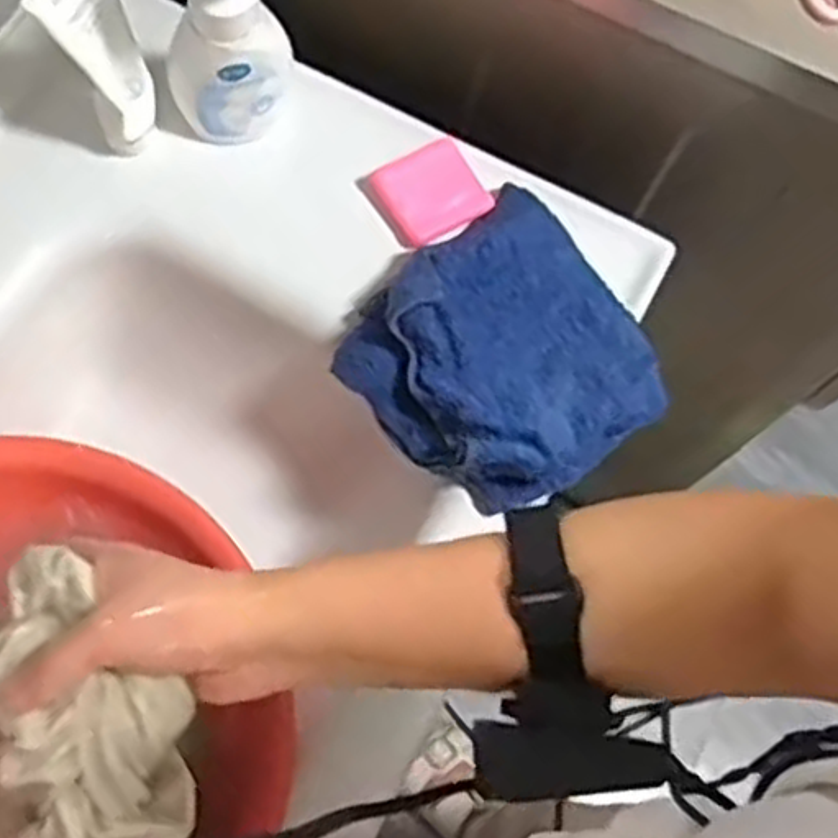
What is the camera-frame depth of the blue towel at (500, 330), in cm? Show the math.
Edge pixels: (410, 252), (587, 475)
Physical size across the line of sight ~ 18.9 cm
Size in pixels = sqrt((587 - 410)**2 + (475 - 252)**2) = 285 px
Focal length ~ 1050 px
Distance = focal length * physical size / size in pixels = 1050 * 18.9 / 285 = 69.6 cm
